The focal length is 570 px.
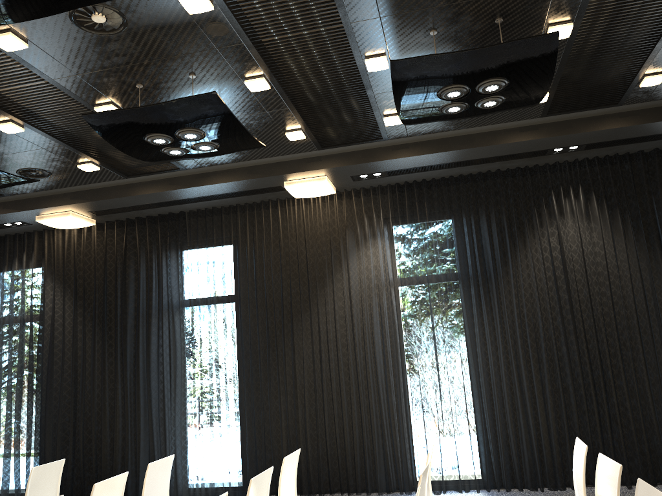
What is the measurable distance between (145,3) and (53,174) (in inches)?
134

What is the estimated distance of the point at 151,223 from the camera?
7.37 m

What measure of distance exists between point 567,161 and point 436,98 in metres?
2.96

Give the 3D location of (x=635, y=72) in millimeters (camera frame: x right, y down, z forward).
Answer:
(2579, -1494, 4862)

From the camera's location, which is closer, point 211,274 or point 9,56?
point 9,56

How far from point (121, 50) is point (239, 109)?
1230 millimetres

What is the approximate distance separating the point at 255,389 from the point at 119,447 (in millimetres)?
1842

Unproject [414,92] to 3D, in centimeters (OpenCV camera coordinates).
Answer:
(58, -109, 400)

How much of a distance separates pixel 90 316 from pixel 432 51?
5517mm

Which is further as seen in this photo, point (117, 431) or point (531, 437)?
point (117, 431)

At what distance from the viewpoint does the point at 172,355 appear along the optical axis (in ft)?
22.8

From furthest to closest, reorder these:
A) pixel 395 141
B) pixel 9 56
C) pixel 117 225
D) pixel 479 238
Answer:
pixel 117 225 > pixel 479 238 > pixel 395 141 > pixel 9 56

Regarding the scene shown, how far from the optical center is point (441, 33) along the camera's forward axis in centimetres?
402

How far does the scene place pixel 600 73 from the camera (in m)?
4.84

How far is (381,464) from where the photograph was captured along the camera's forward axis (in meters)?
6.30

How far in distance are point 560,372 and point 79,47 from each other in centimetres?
531

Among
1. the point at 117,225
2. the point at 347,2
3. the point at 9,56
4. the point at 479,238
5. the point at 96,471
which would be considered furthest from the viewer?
the point at 117,225

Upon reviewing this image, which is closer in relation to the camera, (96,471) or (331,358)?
(331,358)

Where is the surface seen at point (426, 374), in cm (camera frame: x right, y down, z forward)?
(105, 140, 634)

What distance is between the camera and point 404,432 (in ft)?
20.4

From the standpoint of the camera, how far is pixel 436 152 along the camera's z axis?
5.97 m

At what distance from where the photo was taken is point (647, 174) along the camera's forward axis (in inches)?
243

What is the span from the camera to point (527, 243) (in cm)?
636
